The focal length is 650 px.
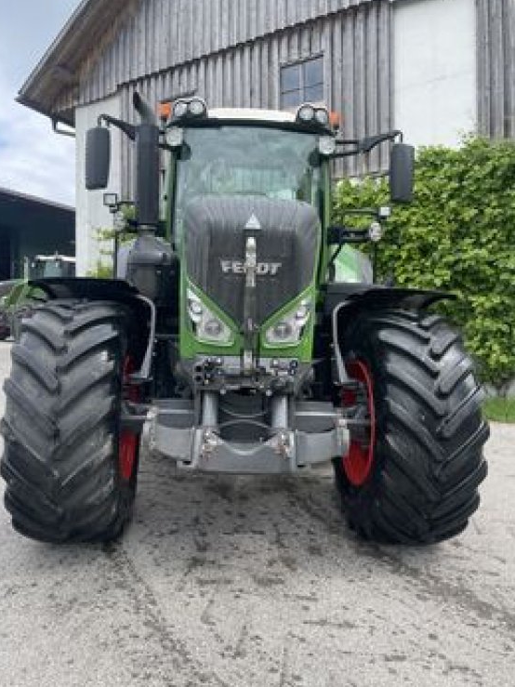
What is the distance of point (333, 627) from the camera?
8.48 feet

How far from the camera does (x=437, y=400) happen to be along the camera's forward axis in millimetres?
3054

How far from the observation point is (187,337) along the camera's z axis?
3249mm

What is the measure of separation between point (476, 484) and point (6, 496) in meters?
2.22

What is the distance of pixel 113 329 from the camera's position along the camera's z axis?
10.2 feet

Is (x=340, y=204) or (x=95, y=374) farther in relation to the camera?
(x=340, y=204)

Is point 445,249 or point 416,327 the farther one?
point 445,249

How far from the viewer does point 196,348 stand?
3177 millimetres

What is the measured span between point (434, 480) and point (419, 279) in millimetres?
5919

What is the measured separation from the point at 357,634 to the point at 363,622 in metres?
0.11

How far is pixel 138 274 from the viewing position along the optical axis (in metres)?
3.94

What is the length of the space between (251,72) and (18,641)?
10.9m

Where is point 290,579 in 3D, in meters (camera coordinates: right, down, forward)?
(0.15, 1.10, 3.04)

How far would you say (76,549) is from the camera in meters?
3.29

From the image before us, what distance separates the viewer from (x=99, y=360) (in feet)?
9.78

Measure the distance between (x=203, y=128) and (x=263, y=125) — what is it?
38 cm

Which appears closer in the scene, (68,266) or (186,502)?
(186,502)

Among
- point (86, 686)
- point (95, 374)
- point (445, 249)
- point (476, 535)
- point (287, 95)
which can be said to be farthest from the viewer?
point (287, 95)

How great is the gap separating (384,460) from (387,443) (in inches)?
3.7

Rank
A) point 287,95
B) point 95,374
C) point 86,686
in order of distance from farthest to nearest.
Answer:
point 287,95, point 95,374, point 86,686

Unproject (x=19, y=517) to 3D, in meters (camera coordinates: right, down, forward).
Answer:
(-1.10, 0.80, 3.00)

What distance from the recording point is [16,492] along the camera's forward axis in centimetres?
292

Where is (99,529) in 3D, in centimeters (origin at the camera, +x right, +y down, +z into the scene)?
(-74, 86, 303)
